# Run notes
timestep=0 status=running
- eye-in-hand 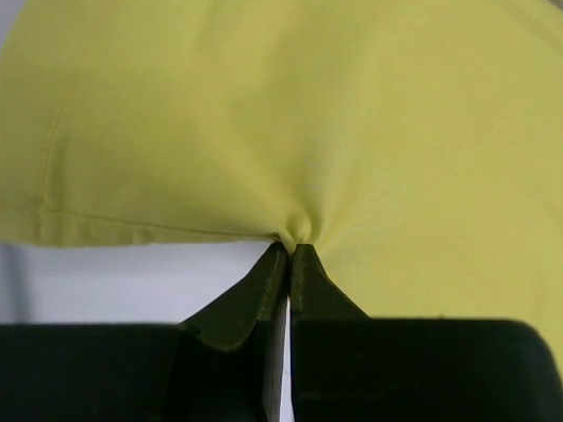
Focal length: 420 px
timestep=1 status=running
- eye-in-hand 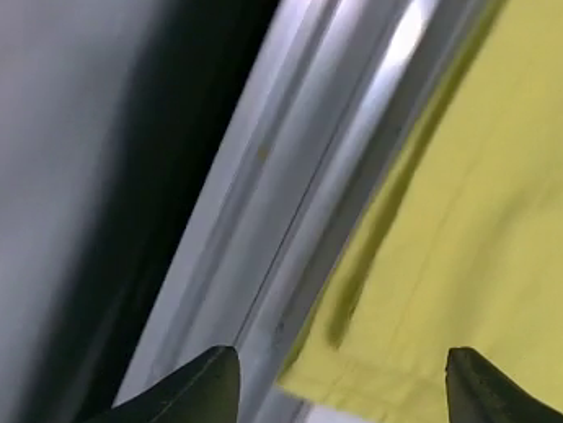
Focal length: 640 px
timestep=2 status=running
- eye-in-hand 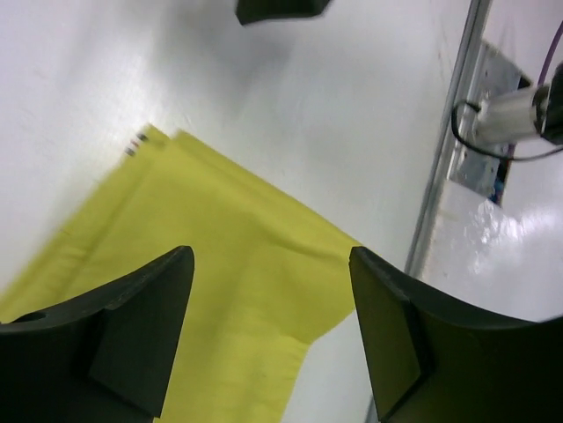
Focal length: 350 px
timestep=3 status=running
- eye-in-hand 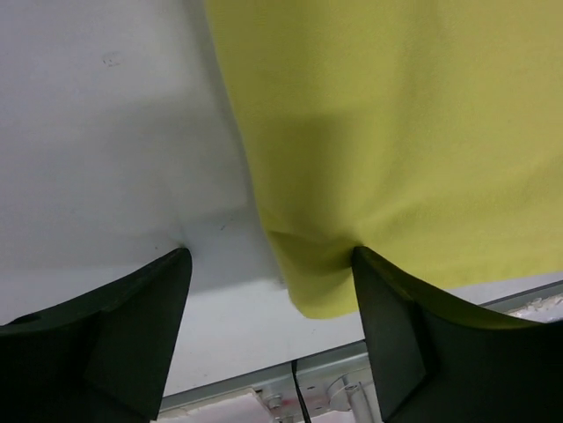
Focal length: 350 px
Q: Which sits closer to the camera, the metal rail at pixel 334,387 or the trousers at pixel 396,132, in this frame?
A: the trousers
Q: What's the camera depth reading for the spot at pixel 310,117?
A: 10.2 cm
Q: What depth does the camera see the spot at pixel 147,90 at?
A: 10.0 cm
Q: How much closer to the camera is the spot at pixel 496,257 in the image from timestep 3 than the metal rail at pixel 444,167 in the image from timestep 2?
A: 26.9 cm
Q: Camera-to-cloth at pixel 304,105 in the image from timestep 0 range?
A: 19.4 cm
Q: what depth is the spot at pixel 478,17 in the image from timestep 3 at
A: 9.2 cm
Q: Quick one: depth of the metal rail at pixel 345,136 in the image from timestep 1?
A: 24.1 cm
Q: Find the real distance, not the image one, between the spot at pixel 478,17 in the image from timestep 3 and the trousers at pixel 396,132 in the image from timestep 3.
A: 3.7 cm
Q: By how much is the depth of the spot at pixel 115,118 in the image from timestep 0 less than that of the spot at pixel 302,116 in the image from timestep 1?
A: 6.5 cm
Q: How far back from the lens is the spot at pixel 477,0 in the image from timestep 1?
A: 21.6 cm
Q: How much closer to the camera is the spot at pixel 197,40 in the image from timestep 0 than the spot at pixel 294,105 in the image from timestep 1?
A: 6.7 cm
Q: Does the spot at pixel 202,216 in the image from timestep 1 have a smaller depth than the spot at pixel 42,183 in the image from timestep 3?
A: no
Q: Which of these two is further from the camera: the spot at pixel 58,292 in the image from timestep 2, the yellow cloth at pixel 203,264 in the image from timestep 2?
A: the yellow cloth at pixel 203,264 in the image from timestep 2
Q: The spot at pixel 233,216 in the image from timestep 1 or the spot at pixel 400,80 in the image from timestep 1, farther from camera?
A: the spot at pixel 233,216 in the image from timestep 1
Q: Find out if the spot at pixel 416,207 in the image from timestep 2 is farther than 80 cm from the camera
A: no
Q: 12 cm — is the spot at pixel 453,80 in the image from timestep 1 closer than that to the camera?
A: no
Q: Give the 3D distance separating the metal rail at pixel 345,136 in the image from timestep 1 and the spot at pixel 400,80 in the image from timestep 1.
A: 2.8 cm
